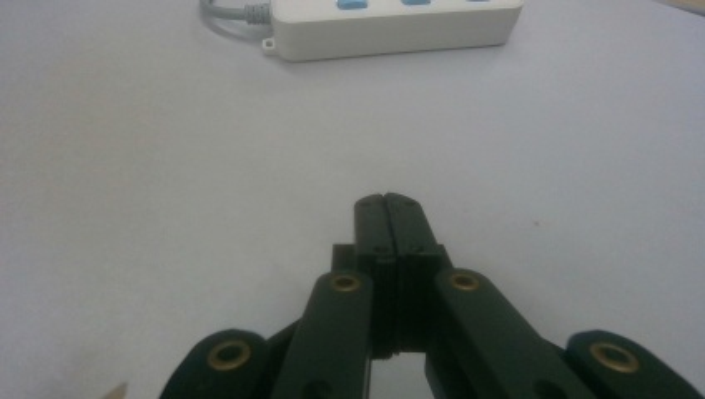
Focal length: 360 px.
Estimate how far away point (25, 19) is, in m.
0.253
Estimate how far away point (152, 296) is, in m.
0.149
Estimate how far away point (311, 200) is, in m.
0.179
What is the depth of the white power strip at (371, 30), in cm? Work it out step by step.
Actual size ≈ 16.1 cm
Endpoints: (273, 30), (511, 30)
Apparent size = 511 − 273 = 238 px
Depth = focal length × actual size / apparent size = 360 × 16.1 / 238 = 24.4 cm
